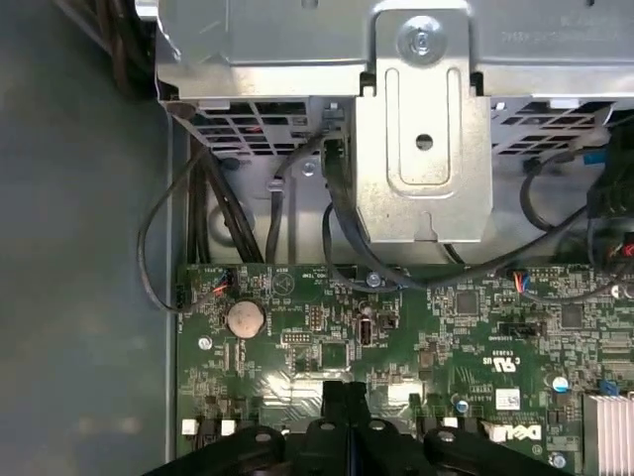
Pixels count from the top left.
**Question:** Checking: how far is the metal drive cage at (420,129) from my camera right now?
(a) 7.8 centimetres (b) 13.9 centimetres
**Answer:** (b)

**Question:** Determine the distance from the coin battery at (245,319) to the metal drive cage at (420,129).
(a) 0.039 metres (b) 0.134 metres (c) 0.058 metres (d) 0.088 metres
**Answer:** (b)

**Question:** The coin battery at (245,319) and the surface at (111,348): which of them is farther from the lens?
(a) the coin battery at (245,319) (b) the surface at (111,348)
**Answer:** (a)

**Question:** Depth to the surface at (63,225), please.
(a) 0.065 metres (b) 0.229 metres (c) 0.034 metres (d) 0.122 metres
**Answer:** (d)

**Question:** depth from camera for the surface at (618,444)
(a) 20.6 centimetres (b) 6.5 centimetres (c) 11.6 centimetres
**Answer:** (a)

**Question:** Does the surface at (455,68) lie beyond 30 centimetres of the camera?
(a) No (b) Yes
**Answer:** (a)

